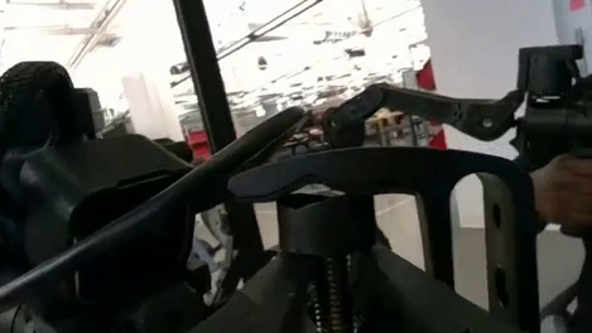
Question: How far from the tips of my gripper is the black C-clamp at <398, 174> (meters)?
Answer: approximately 0.030 meters

